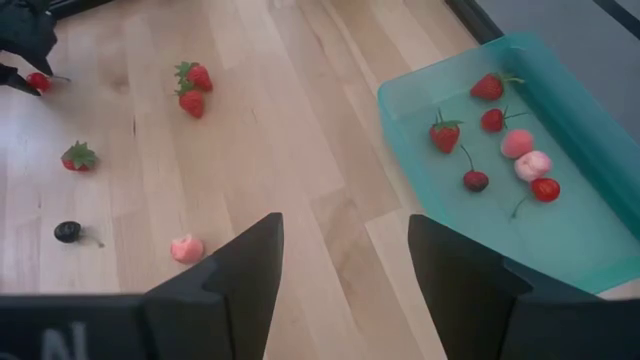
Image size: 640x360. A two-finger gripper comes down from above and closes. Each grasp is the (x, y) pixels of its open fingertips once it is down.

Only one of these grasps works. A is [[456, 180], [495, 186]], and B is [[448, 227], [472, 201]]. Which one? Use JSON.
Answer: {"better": "A", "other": "misses"}

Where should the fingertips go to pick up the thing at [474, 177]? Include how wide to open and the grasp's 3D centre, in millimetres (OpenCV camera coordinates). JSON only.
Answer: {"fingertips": [[464, 195], [485, 170]], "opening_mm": 40, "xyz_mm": [170, 5, 354]}

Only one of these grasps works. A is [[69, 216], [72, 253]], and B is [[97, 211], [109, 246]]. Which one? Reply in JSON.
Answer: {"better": "A", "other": "misses"}

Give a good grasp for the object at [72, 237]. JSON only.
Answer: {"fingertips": [[63, 251], [83, 215]]}

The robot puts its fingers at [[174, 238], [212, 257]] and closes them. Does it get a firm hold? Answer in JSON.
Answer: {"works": true}

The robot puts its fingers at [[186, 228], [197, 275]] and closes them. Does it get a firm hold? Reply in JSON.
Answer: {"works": true}

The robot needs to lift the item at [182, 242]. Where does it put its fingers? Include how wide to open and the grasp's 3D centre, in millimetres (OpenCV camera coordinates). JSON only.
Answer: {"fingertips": [[180, 273], [202, 230]], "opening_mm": 51, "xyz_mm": [-142, 81, 361]}

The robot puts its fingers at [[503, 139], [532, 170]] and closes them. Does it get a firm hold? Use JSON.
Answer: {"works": false, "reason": "finger_hits_object"}

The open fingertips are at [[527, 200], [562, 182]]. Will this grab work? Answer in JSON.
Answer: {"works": true}

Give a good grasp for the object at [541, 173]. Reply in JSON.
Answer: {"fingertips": [[496, 171], [552, 154]]}

